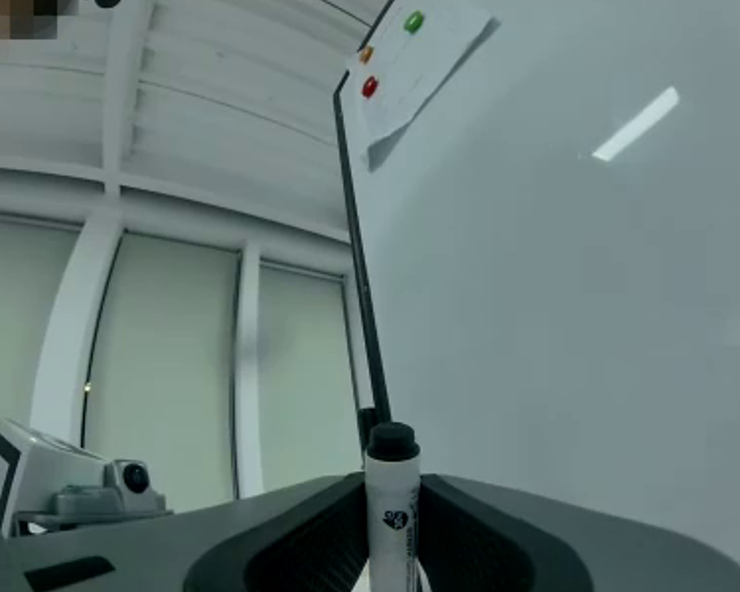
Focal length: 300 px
Comparing the spot at (308,300) and the white marker at (393,573), the smaller distance from the camera belongs to the white marker at (393,573).
The estimated distance from the white marker at (393,573) to the spot at (263,300) is 2.02 m.
The camera sees the spot at (638,456) at a depth of 0.08 m.
How much farther the spot at (338,310) is than the spot at (237,231) from the camera: 0.35 m.
The segment joining the spot at (308,300) and the spot at (334,326) has a length of 0.26 m.
From where the picture was taken, the spot at (263,300) is about 1.97 m away.
The spot at (334,326) appears at a camera distance of 2.17 m.
